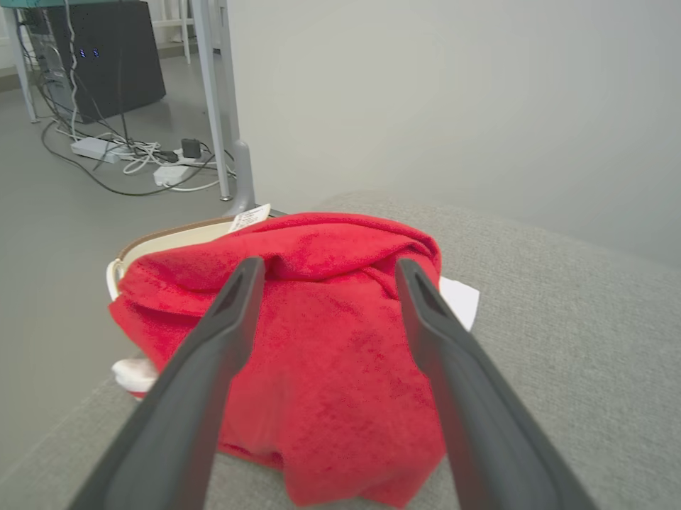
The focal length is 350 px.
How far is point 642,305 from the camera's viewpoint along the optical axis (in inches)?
10.54

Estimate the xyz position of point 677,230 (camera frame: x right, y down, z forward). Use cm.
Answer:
(52.2, -3.8, 51.8)

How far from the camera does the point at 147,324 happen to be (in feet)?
0.633

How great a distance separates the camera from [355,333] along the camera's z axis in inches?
5.50

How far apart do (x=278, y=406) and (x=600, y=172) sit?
610mm

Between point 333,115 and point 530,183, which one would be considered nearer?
point 530,183

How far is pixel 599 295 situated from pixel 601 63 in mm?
375

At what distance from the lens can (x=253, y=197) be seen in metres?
0.956

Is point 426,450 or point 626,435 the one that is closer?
point 426,450

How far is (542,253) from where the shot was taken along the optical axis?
0.322 meters

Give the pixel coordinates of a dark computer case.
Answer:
(101, 57)

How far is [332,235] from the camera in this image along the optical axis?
17.3 centimetres

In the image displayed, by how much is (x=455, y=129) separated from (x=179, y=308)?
561 millimetres

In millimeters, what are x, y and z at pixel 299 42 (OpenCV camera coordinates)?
(-80, -408, 646)

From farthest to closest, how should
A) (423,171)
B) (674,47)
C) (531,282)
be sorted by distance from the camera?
1. (423,171)
2. (674,47)
3. (531,282)

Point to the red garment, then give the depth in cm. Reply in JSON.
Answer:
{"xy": [320, 354], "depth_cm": 13.9}

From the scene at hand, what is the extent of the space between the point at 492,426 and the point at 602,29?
0.588 m

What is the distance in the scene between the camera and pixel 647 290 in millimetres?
285

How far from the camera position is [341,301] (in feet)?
0.486
